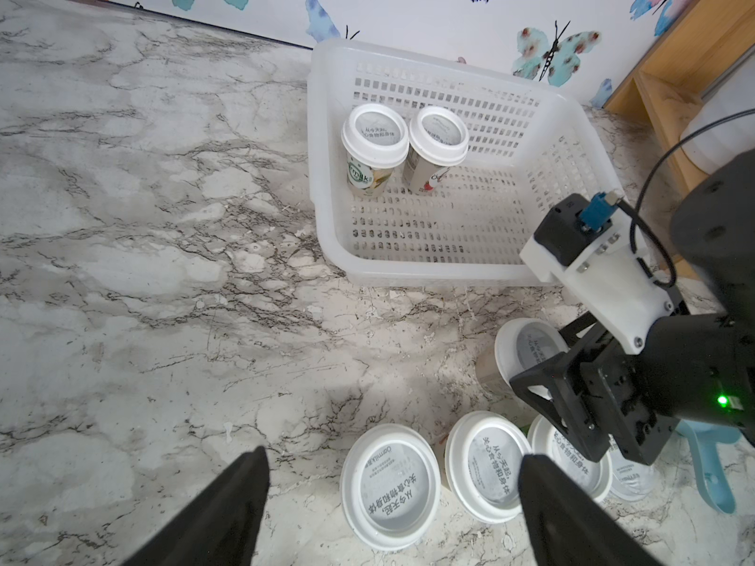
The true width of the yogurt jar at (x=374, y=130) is 6.5 centimeters.
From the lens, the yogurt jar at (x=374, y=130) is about 33.8 centimeters away.
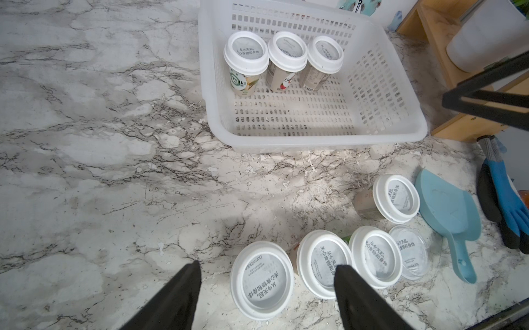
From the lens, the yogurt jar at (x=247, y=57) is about 28.7 centimeters away.
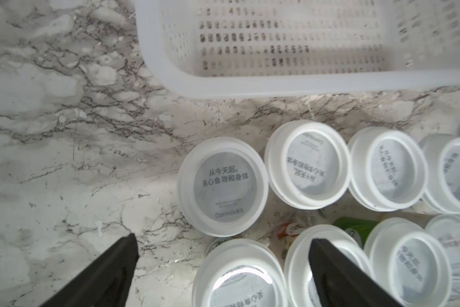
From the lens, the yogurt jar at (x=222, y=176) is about 15.7 centimeters away.
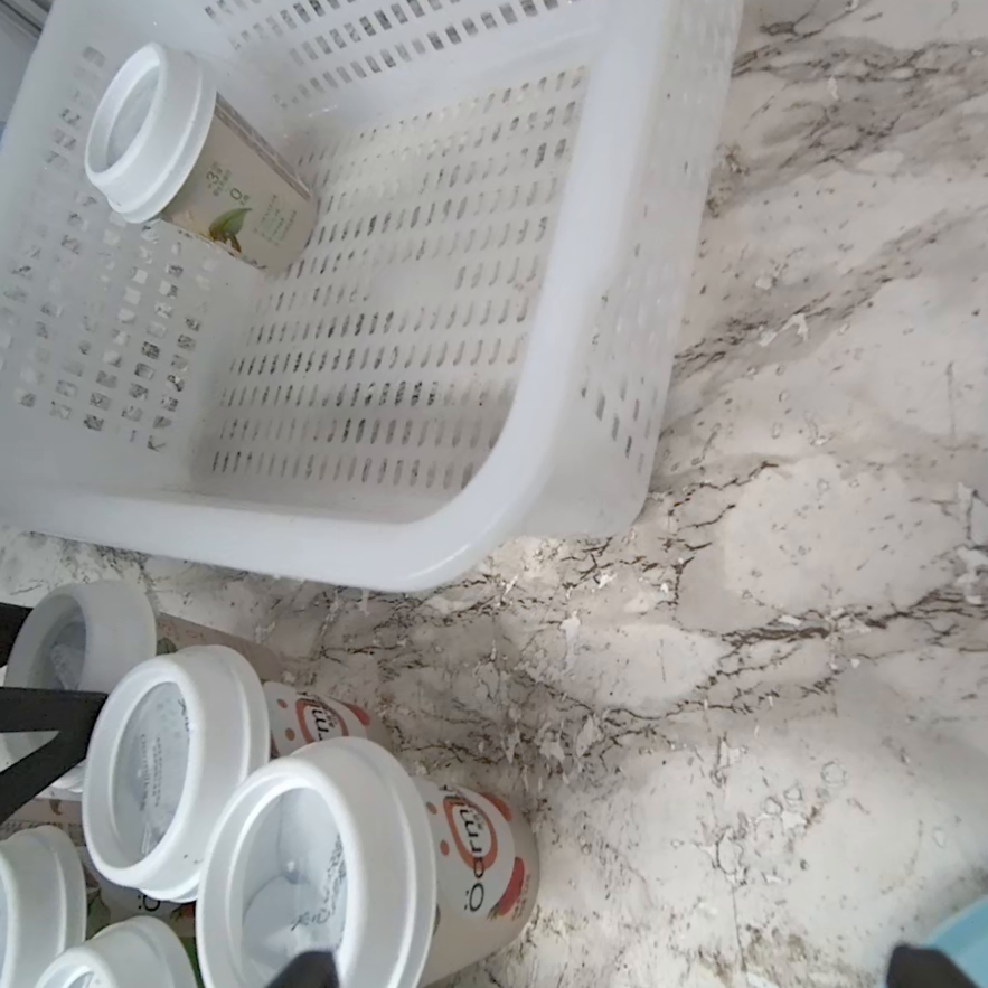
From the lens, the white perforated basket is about 32.1 centimeters away.
